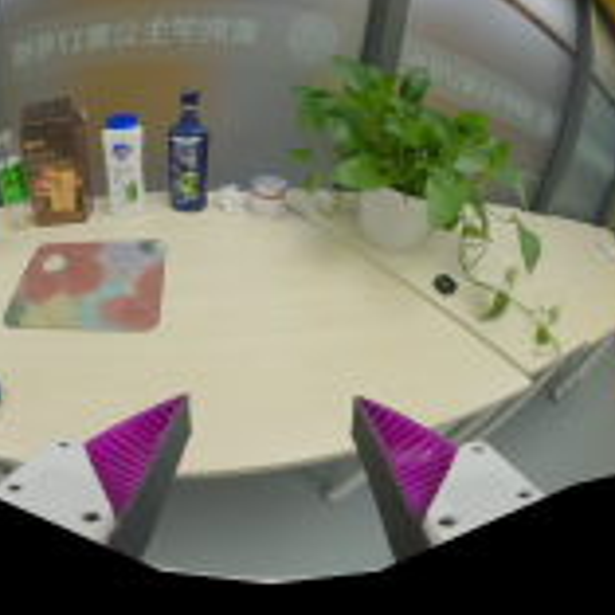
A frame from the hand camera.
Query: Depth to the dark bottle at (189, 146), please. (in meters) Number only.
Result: 0.542
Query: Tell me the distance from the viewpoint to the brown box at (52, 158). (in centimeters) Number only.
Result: 44.1
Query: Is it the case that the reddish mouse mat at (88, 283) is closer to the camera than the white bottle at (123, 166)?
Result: yes
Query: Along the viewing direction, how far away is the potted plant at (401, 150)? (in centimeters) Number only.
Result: 50.1
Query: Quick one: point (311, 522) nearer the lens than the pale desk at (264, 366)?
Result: no
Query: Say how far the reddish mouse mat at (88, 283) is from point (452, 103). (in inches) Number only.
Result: 39.7
